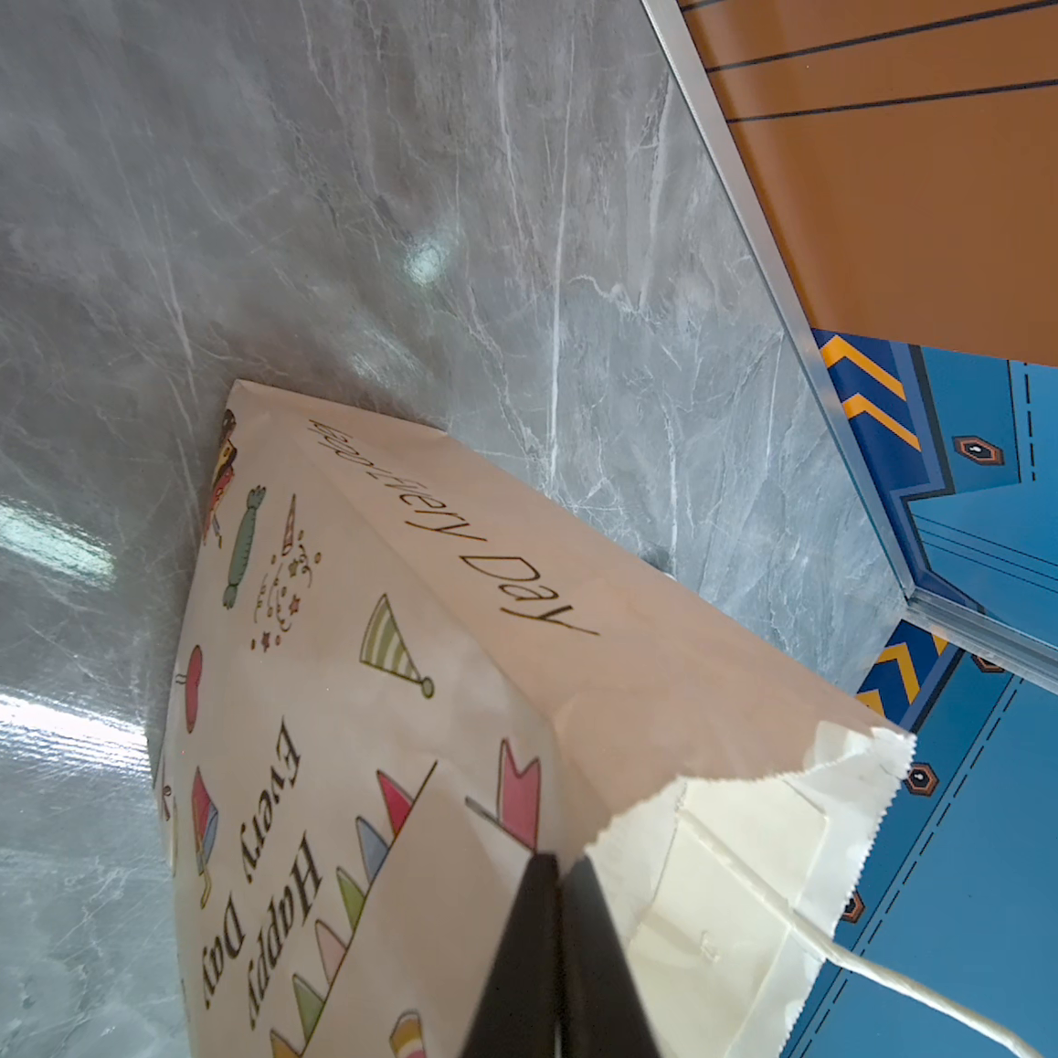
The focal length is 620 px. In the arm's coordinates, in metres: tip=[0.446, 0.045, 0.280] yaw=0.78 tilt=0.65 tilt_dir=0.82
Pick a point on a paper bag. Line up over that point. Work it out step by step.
Paper bag: pixel (457, 691)
Where the gripper would land: (317, 573)
Error right in the picture ≈ 0.001 m
Error up in the picture ≈ 0.013 m (measured in the arm's xy plane; from this camera angle, the point appears below the landing spot)
Picture right, in the arm's axes = (cos(yaw), sin(yaw)) = (cos(0.78), sin(0.78)) = (0.711, 0.703)
Picture up, in the arm's axes = (-sin(yaw), cos(yaw)) = (-0.703, 0.711)
Move = error right * picture right + error up * picture up = 0.001 * (0.711, 0.703) + 0.013 * (-0.703, 0.711) = (-0.008, 0.010) m
Goal = tip + move = (0.446, 0.045) + (-0.008, 0.010) = (0.438, 0.055) m
Distance to move = sqrt((-0.008)^2 + 0.010^2) = 0.013 m
Already lined up (within 0.02 m)? 0.013 < 0.02, so yes
